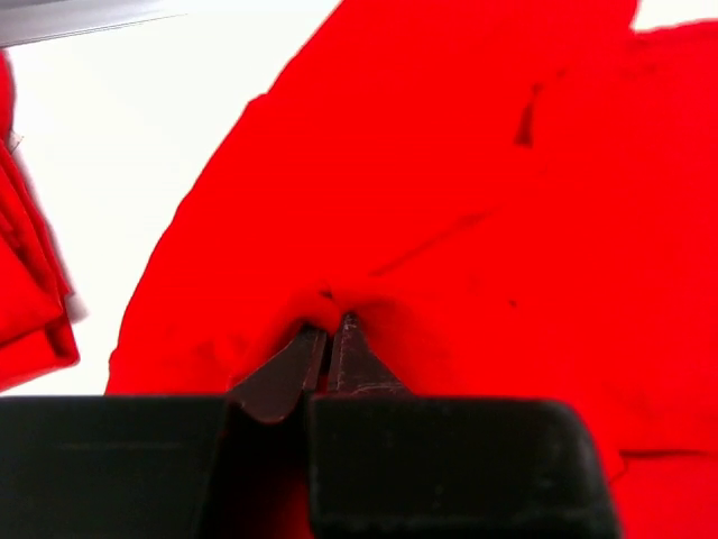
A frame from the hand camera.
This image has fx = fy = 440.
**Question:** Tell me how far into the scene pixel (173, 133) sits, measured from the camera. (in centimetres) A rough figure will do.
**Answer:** 24

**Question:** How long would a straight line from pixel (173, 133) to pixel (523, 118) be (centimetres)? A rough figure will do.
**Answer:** 19

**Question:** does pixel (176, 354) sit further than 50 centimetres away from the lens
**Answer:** no

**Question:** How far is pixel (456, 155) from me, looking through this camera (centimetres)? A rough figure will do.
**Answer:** 24

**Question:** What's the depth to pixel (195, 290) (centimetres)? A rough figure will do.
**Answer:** 23

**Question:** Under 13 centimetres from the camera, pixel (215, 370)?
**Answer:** no

